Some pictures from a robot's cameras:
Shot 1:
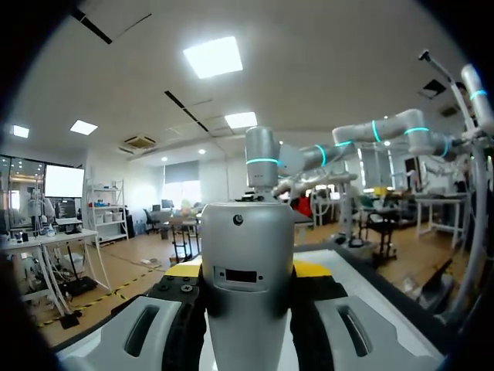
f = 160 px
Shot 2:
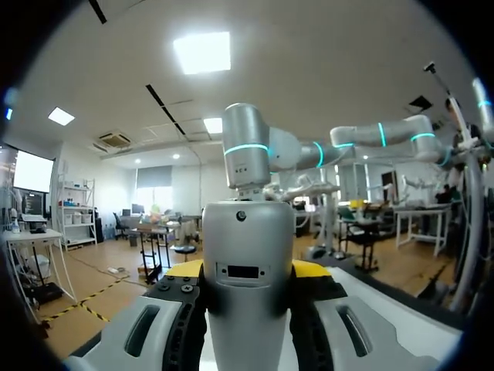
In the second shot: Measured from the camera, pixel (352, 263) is 5 feet away.
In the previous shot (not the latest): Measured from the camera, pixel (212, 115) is 10 feet away.
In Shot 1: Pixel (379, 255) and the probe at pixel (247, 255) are 8 feet apart.
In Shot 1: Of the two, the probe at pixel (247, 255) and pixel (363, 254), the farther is pixel (363, 254).
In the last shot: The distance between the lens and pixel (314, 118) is 9 feet.
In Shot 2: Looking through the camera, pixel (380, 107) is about 7 feet away.
